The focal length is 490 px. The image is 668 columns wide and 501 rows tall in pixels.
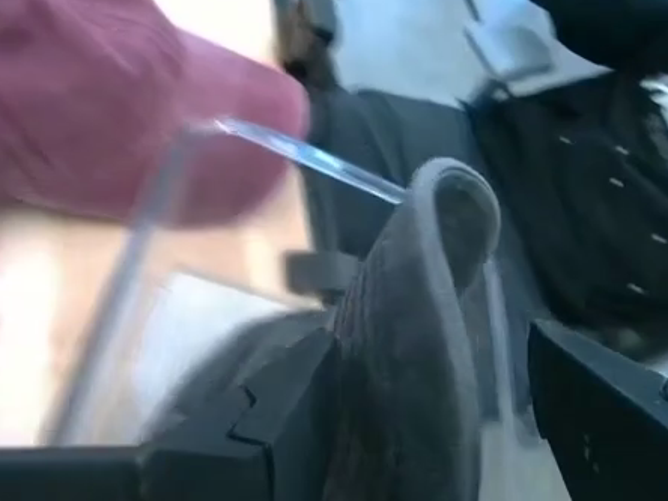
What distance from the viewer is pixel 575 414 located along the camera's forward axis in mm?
80

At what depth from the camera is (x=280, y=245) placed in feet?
1.032

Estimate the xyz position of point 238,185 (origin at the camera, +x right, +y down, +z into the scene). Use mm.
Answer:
(-57, -40, 306)

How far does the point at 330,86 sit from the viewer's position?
0.376 meters

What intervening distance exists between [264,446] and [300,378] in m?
0.019

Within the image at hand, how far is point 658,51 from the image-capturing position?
0.686 metres

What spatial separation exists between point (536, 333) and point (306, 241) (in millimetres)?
239

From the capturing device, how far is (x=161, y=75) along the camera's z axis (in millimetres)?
263

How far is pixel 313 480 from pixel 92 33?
235 millimetres

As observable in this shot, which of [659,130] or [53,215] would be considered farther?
[659,130]

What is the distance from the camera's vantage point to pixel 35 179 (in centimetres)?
23.4

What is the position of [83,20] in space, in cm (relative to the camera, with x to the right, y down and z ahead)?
(-11.6, -10.7, 23.8)

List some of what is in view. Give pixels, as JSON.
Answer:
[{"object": "dark hat", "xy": [405, 352]}]

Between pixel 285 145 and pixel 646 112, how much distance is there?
24.03 inches

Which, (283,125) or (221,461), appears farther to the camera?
(283,125)

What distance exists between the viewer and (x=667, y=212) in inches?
23.14

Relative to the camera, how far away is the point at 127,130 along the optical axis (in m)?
0.251

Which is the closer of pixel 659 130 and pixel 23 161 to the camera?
pixel 23 161
